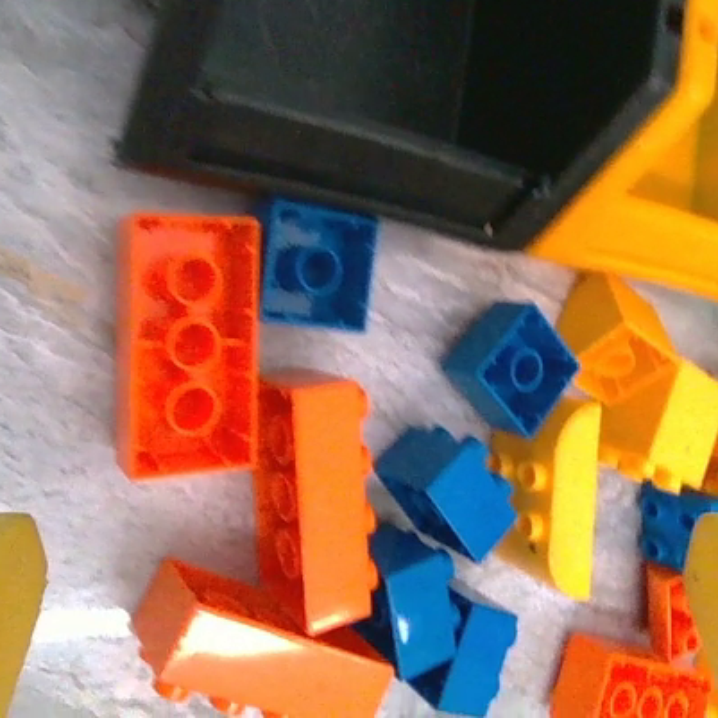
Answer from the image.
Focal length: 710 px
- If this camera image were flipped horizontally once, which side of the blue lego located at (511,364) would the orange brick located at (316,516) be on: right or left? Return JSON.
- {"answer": "right"}
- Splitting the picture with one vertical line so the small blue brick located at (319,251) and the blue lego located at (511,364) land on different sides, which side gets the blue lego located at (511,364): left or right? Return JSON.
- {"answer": "right"}
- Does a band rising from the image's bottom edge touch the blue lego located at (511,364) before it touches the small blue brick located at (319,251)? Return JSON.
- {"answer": "yes"}
